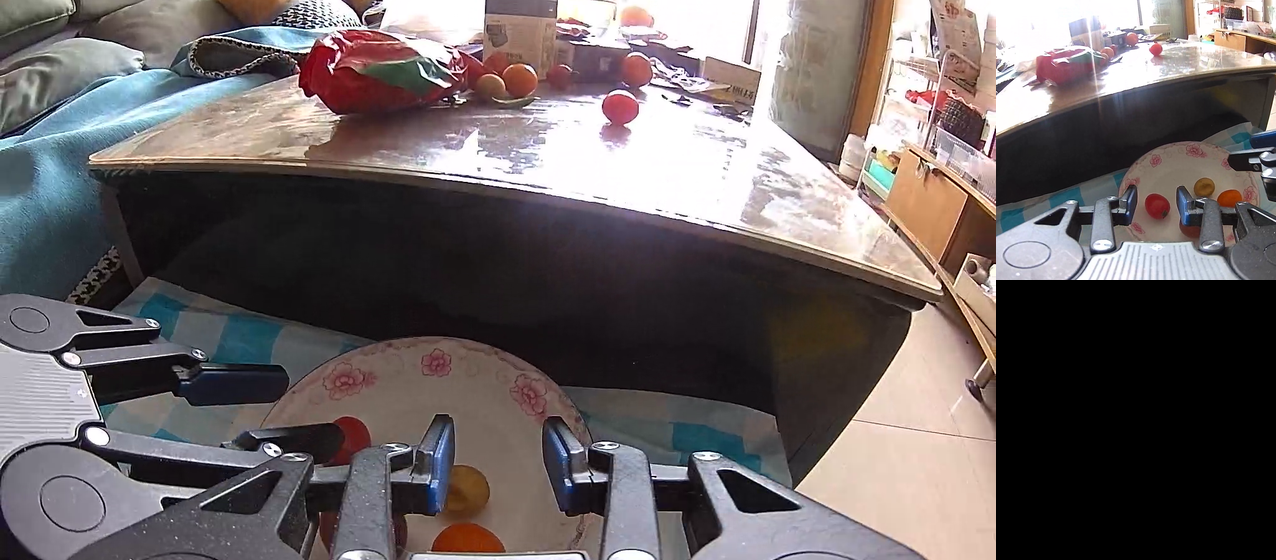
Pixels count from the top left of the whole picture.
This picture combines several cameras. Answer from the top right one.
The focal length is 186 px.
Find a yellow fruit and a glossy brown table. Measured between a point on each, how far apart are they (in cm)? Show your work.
Yellow fruit: at (1203, 186), depth ≈ 22.7 cm
Glossy brown table: at (1180, 71), depth ≈ 23.6 cm
Gap in the image plane ≈ 15.5 cm
Depth gap = 23.6 − 22.7 = 0.9 cm
Straight-line distance = √(gap in the image plane² + depth gap²) = √(15.5² + 0.9²) = 15.5 cm
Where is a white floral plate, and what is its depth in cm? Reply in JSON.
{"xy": [1172, 158], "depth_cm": 27.9}
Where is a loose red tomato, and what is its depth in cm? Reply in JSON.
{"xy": [1155, 48], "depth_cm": 33.4}
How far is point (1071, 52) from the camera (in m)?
0.240
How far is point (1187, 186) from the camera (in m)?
0.251
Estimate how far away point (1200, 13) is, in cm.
168.8
